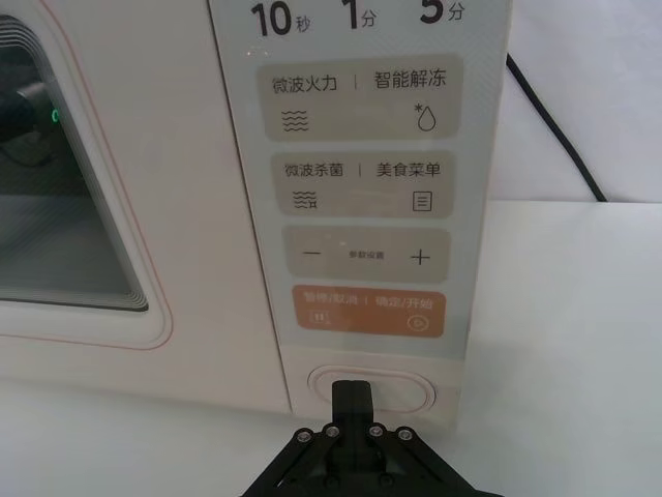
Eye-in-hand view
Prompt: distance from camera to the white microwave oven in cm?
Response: 14.2 centimetres

